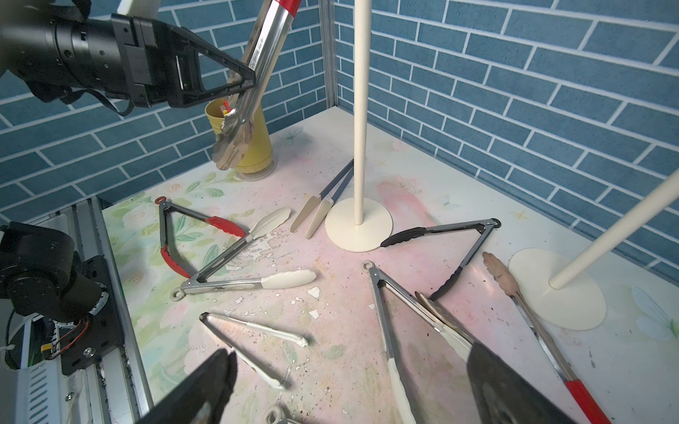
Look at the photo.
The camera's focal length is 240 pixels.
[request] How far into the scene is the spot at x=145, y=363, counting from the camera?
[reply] 35.2 centimetres.
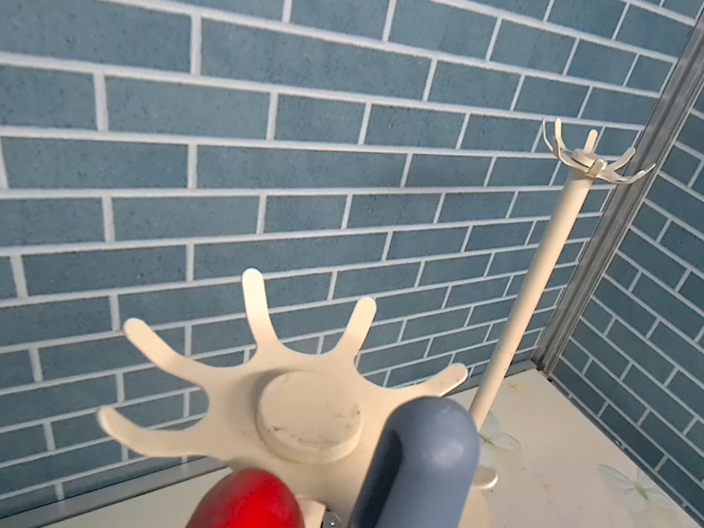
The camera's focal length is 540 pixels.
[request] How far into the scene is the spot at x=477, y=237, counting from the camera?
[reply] 70.1 centimetres.
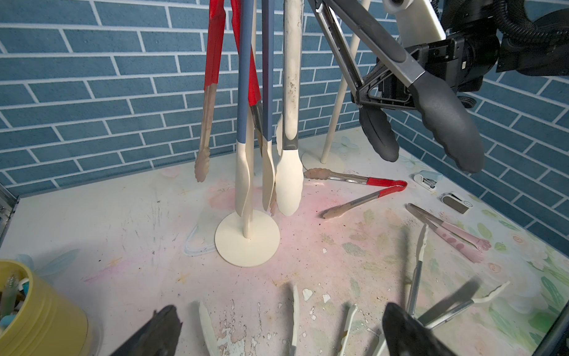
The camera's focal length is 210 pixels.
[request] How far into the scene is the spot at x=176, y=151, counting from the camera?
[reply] 61.4 centimetres.
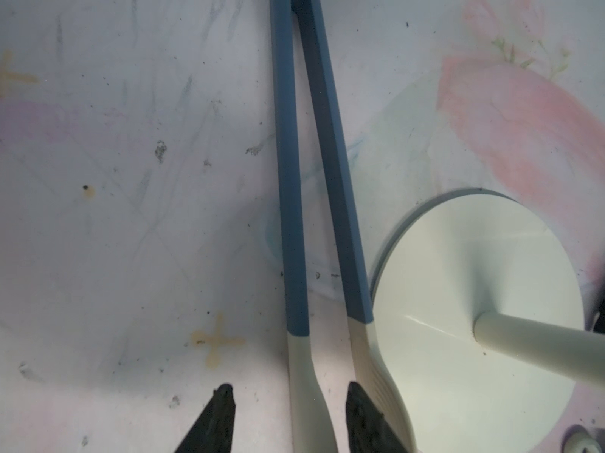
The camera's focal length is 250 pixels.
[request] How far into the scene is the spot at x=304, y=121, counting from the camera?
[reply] 13.3 centimetres.
